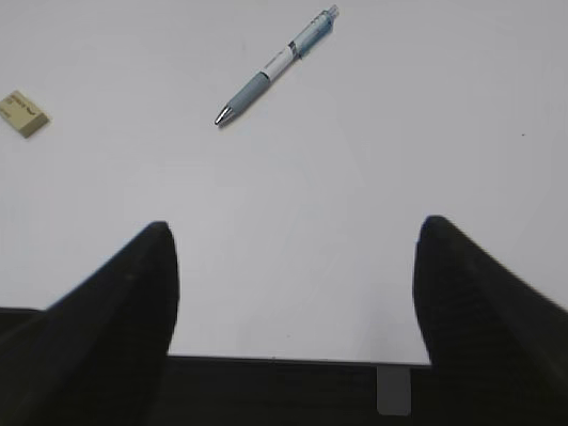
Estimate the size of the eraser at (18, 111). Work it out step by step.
True size ~ 3.3 cm
Edge pixels: (6, 98), (37, 130)
Apparent size = sqrt((37 - 6)**2 + (130 - 98)**2) = 45 px
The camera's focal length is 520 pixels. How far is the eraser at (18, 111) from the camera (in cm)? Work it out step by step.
Distance = focal length * true size / apparent size = 520 * 3.3 / 45 = 38.1 cm
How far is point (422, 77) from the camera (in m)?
0.401
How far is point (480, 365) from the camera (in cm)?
8.6
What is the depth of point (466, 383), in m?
0.093
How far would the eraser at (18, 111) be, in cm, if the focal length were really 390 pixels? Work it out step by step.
Distance = focal length * true size / apparent size = 390 * 3.3 / 45 = 28.6 cm
